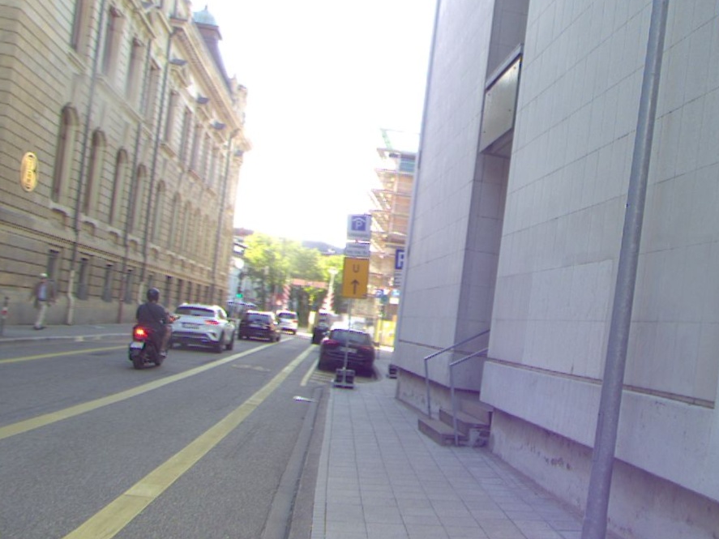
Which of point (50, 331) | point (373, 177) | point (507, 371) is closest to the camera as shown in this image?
point (507, 371)

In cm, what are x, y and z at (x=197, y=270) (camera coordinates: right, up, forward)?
(-1102, -15, 5776)

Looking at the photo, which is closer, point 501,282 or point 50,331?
point 501,282

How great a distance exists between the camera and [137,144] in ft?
129

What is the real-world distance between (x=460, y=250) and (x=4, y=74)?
18193 mm

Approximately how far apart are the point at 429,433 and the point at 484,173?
12.7 feet

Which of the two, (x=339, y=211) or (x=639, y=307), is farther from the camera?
(x=339, y=211)

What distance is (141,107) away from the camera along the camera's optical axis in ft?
129

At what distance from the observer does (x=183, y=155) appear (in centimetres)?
5045

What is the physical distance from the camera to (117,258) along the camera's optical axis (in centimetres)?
3773

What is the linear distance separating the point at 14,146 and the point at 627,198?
23.4 m

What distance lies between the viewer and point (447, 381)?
38.9 feet

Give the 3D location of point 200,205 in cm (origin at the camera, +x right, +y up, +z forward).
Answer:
(-1046, 402, 5613)

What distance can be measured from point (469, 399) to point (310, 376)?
1078cm

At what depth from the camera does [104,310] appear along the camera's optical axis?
119 ft

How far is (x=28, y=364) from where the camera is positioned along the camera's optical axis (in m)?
16.1

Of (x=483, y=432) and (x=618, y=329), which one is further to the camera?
(x=483, y=432)

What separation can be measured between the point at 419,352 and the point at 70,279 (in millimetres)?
20873

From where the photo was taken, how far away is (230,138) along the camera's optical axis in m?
64.7

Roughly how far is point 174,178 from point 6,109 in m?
22.7

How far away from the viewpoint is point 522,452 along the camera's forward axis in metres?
8.48

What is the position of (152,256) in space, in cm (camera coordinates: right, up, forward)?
(-1095, 55, 4514)

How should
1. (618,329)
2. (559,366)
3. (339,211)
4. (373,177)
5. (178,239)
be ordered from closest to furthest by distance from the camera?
(618,329), (559,366), (339,211), (178,239), (373,177)
